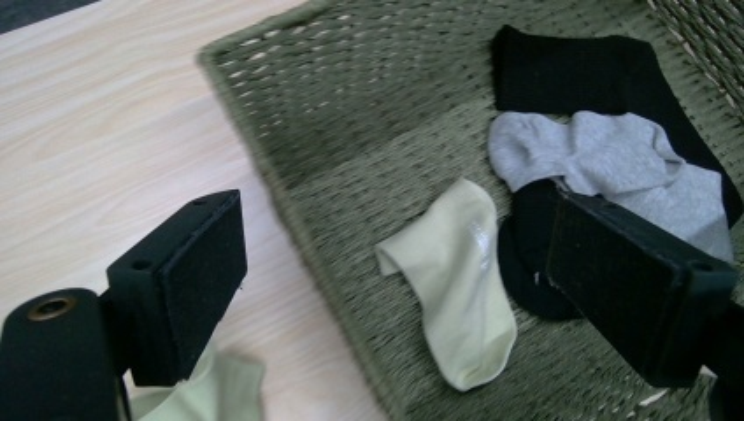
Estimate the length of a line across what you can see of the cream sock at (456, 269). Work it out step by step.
Real size ≈ 10.8 cm
Edges: (424, 215), (508, 357)
Apparent size = √((508 - 424)² + (357 - 215)²) = 165 px
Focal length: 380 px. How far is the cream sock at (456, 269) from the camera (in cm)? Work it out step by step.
Distance = focal length × real size / apparent size = 380 × 10.8 / 165 = 24.9 cm
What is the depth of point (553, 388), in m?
0.26
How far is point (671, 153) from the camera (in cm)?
29.1
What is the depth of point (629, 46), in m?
0.33
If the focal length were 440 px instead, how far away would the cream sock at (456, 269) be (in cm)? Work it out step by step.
Distance = focal length × real size / apparent size = 440 × 10.8 / 165 = 28.8 cm
